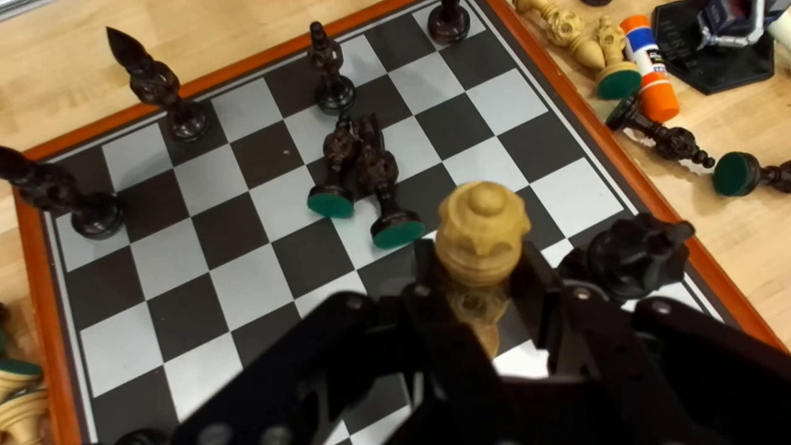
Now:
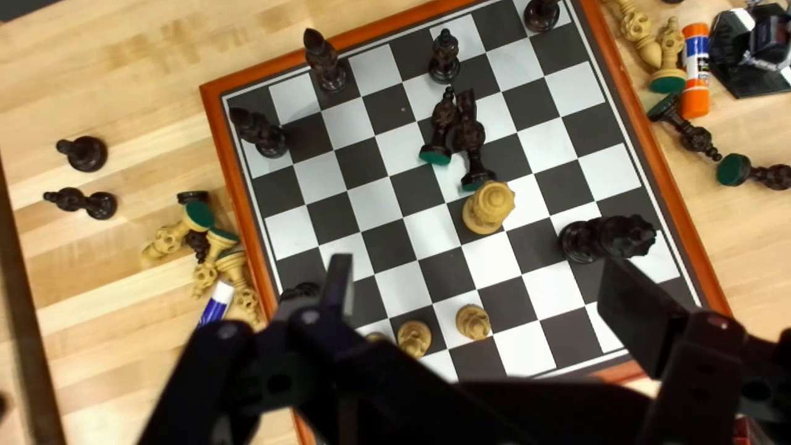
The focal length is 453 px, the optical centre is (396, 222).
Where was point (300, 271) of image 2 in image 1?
[130, 411]
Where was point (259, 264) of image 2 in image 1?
[66, 408]
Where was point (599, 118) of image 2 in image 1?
[545, 130]
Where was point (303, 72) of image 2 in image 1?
[150, 122]
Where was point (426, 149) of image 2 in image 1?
[317, 191]
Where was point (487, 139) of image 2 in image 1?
[402, 175]
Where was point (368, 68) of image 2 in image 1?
[237, 108]
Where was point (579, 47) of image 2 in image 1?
[501, 53]
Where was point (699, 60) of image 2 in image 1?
[650, 53]
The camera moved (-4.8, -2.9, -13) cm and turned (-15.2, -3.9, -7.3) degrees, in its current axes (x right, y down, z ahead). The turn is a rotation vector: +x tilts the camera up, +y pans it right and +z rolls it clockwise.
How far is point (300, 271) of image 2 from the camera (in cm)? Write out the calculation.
Same point in image 1: (130, 411)
Lens distortion: small
Corrected for the turn = (130, 411) rotated by (15.2, 3.9, 7.3) degrees = (172, 248)
Disparity in x = 172 - 300 = -128 px
Pixels from centre = 172 - 396 = -224 px
Depth = (focal length * move right - pixels from centre * move ahead) / disparity = (453 * (-4.8) - (-224) * (-13)) / (-128) = (-2174.4 - 2912) / (-128) = -5086.4 / (-128) = 39.7 cm
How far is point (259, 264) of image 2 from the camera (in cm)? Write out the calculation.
Same point in image 1: (66, 408)
Lens distortion: small
Corrected for the turn = (66, 408) rotated by (15.2, 3.9, 7.3) degrees = (116, 238)
Disparity in x = 116 - 259 = -143 px
Pixels from centre = 116 - 396 = -280 px
Depth = (focal length * move right - pixels from centre * move ahead) / disparity = (453 * (-4.8) - (-280) * (-13)) / (-143) = (-2174.4 - 3640) / (-143) = -5814.4 / (-143) = 40.7 cm
